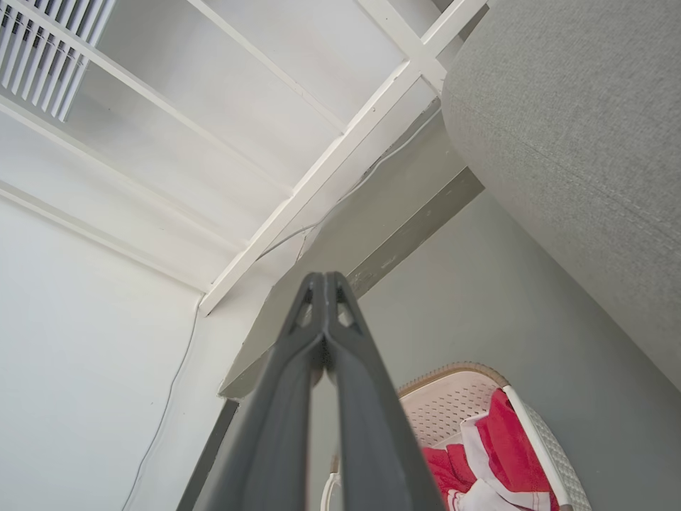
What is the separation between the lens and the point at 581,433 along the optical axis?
405mm

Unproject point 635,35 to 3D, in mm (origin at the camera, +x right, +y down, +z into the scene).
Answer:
(172, -128, 204)

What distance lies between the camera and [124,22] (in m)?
0.735

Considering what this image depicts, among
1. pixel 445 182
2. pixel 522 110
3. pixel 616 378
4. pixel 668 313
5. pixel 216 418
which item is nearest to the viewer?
pixel 668 313

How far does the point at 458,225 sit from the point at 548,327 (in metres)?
0.269

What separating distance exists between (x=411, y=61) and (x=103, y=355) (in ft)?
3.165

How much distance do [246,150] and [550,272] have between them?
78.0cm

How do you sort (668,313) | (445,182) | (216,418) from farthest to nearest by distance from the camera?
(216,418) → (445,182) → (668,313)

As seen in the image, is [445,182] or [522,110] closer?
[522,110]

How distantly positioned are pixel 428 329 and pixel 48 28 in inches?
33.67

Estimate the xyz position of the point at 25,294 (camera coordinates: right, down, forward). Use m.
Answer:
(-0.721, 0.089, 0.723)

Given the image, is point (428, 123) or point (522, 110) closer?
point (522, 110)

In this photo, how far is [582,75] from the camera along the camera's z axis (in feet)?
0.754

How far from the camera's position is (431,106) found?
86.7cm

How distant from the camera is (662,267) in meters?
0.178

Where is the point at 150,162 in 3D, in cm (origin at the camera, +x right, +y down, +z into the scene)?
(-51.8, -25.5, 90.5)

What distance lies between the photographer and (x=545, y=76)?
0.259 m

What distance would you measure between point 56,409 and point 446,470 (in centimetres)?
87.0

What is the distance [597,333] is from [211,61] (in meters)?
0.927

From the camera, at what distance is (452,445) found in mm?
470

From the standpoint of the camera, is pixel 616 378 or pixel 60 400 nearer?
pixel 616 378

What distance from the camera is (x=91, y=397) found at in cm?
79.9

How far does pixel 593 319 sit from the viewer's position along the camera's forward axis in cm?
45.5
